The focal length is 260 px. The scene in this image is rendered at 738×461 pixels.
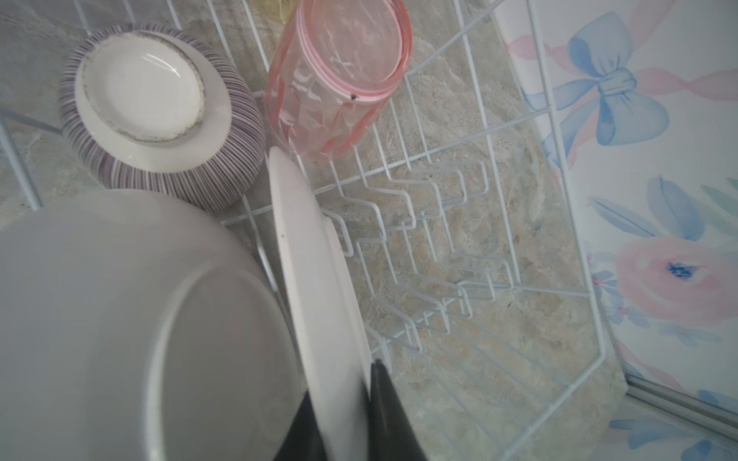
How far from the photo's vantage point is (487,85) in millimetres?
321

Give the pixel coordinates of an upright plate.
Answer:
(315, 280)

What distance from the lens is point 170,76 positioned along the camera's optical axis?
0.423 ft

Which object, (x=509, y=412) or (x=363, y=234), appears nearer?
(x=363, y=234)

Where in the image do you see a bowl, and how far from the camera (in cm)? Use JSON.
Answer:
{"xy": [159, 120], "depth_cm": 12.9}

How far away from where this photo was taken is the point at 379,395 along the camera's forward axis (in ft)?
0.24

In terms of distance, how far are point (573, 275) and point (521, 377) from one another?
16.8 centimetres

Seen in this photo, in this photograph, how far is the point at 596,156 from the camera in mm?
348

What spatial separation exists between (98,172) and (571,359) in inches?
22.52

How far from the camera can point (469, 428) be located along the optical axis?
0.31 m

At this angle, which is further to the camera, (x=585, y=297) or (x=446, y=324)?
(x=585, y=297)

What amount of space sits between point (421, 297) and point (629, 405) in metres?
0.53

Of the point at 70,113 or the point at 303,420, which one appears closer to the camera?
the point at 303,420

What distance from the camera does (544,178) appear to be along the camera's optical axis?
0.36 meters

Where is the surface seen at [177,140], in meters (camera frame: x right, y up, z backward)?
(-0.088, 0.044, -0.133)

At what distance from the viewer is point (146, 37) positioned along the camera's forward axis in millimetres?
123

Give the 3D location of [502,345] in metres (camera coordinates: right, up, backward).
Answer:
(0.198, -0.140, -0.334)

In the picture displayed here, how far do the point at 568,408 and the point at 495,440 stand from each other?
0.16 metres

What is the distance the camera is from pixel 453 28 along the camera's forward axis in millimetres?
300
